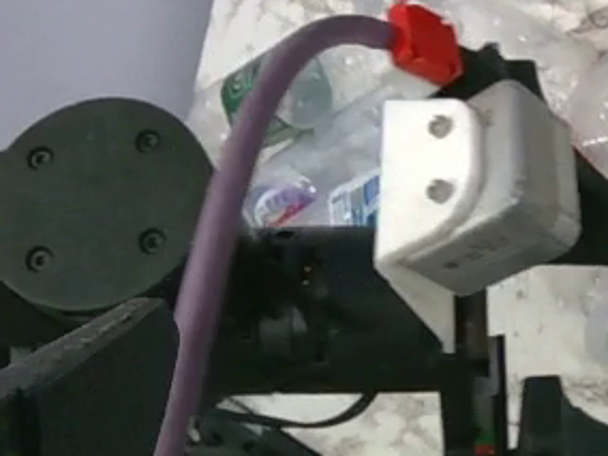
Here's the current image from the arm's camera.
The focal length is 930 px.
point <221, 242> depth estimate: 22.9 centimeters.
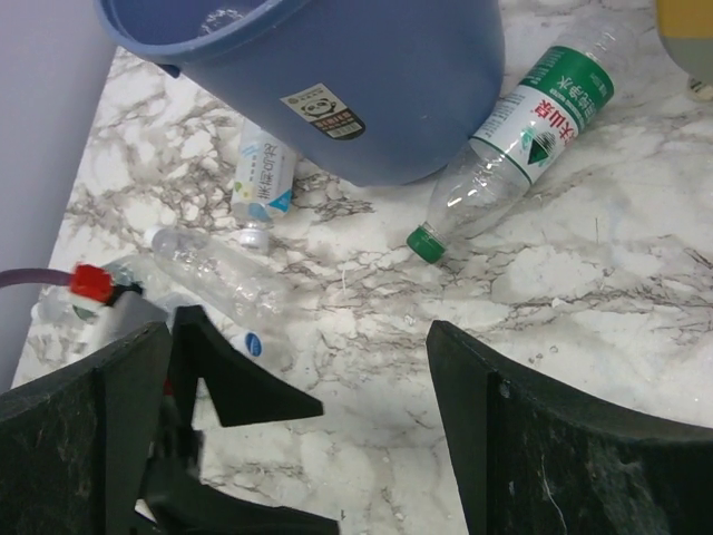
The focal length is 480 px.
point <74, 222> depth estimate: 72.3 centimeters.
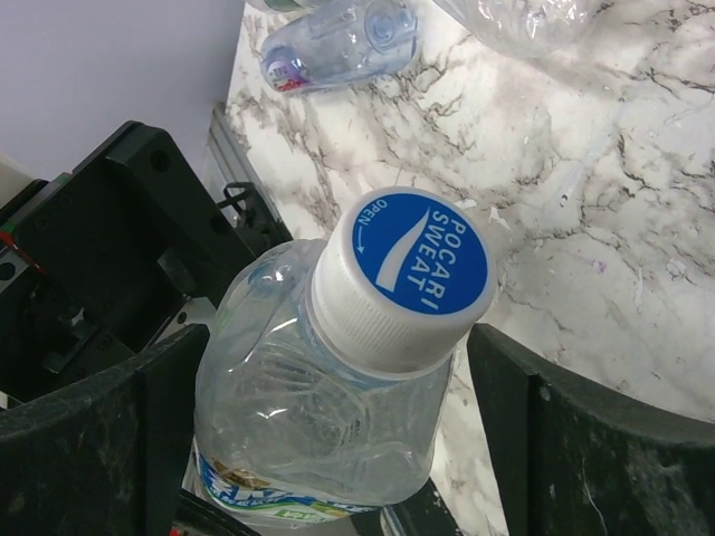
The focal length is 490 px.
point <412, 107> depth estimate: 33.4 centimeters.
